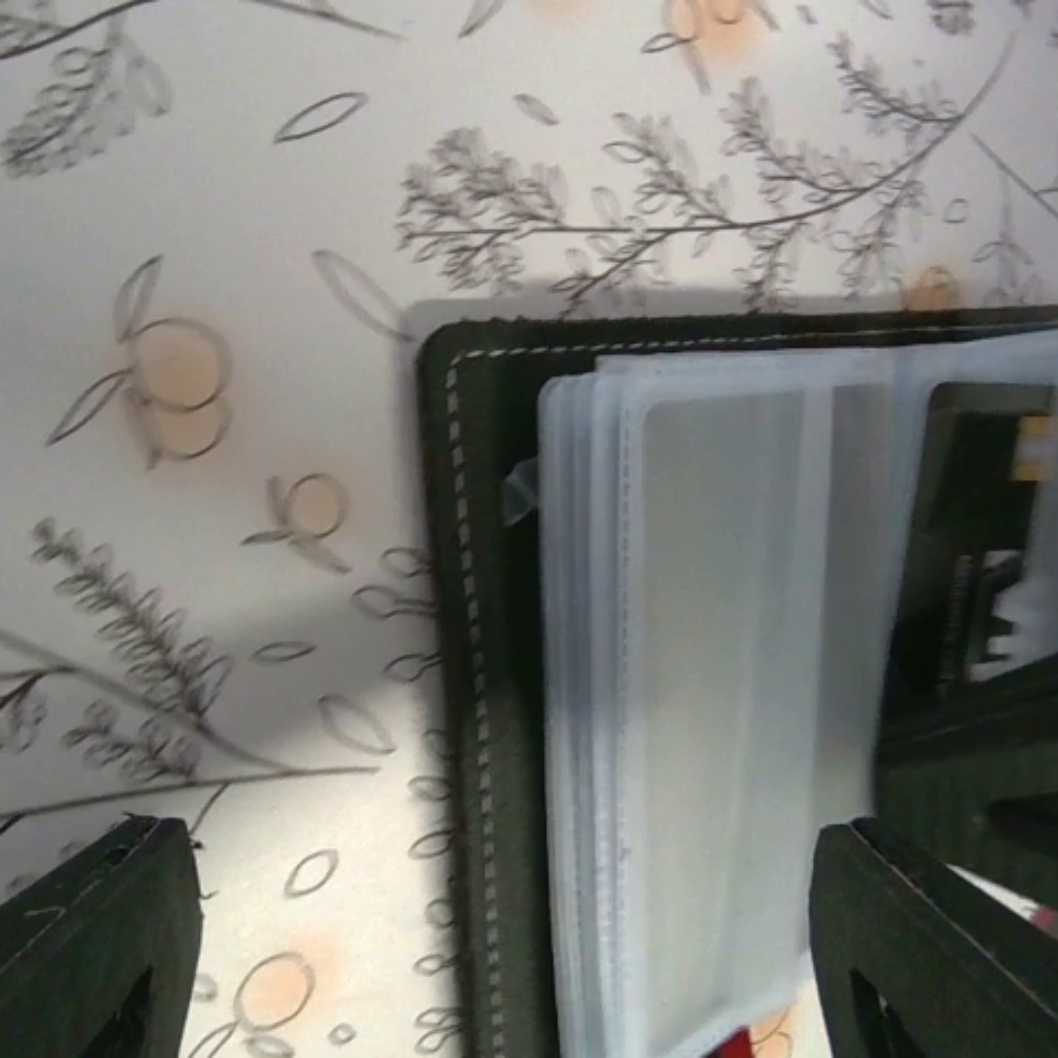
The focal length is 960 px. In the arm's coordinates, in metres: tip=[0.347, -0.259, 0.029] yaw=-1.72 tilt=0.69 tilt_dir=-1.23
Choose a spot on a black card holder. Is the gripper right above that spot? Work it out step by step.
Black card holder: at (488, 362)
Spot straight below the gripper: (398, 798)
Gap right in the picture: about 0.010 m
Gap up in the picture: about 0.051 m
Picture right, in the arm's axes = (cos(yaw), sin(yaw)) = (cos(-1.72), sin(-1.72)) = (-0.149, -0.989)
Picture up, in the arm's axes = (-sin(yaw), cos(yaw)) = (0.989, -0.149)
Move = gap right * picture right + gap up * picture up = 0.010 * (-0.149, -0.989) + 0.051 * (0.989, -0.149) = (0.049, -0.017) m
Goal = tip + move = (0.347, -0.259) + (0.049, -0.017) = (0.396, -0.276) m
Distance to move = sqrt(0.049^2 + (-0.017)^2) = 0.052 m
Lined up (within 0.02 m)? 0.052 >= 0.02, so no
